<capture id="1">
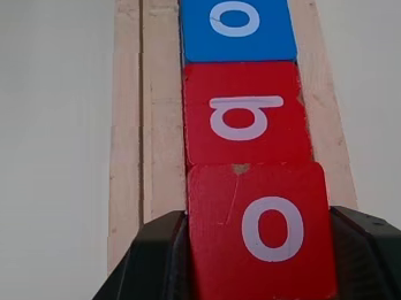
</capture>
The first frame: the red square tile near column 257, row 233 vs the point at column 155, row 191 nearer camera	The red square tile near column 257, row 233
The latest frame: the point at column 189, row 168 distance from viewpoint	11 cm
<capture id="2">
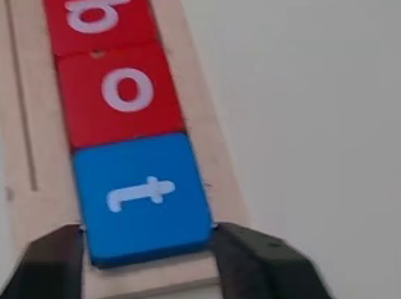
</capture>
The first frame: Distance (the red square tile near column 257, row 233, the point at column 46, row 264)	5 cm
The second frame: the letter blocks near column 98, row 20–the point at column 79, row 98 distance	3 cm
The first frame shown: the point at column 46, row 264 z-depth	11 cm
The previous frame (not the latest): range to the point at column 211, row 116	11 cm
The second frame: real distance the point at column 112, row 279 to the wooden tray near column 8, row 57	8 cm
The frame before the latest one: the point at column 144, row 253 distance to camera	8 cm
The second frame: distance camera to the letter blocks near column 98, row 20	17 cm
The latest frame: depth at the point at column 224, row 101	18 cm
